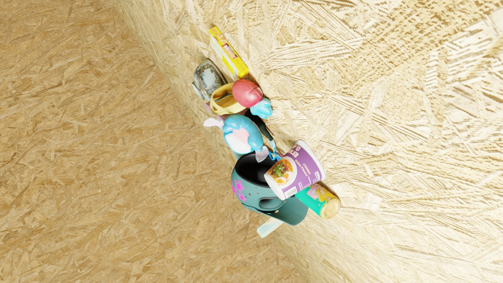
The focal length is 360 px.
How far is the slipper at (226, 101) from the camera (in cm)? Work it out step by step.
Opposite edges: (211, 95), (246, 109)
Actual size across the line of sight ≈ 11.9 cm
Apparent size = √((246 − 211)² + (109 − 95)²) = 38 px
Distance from the camera = focal length × actual size / apparent size = 360 × 11.9 / 38 = 112.7 cm
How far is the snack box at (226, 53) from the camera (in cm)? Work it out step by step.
Opposite edges: (209, 29), (245, 78)
Actual size across the line of sight ≈ 16.2 cm
Apparent size = √((245 − 209)² + (78 − 29)²) = 61 px
Distance from the camera = focal length × actual size / apparent size = 360 × 16.2 / 61 = 95.6 cm
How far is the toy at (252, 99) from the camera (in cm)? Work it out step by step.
Opposite edges: (234, 82), (272, 114)
Actual size across the line of sight ≈ 13.2 cm
Apparent size = √((272 − 234)² + (114 − 82)²) = 50 px
Distance from the camera = focal length × actual size / apparent size = 360 × 13.2 / 50 = 95.0 cm
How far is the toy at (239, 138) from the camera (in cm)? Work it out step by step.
Opposite edges: (210, 118), (260, 162)
Actual size across the line of sight ≈ 20.5 cm
Apparent size = √((260 − 210)² + (162 − 118)²) = 67 px
Distance from the camera = focal length × actual size / apparent size = 360 × 20.5 / 67 = 110.1 cm
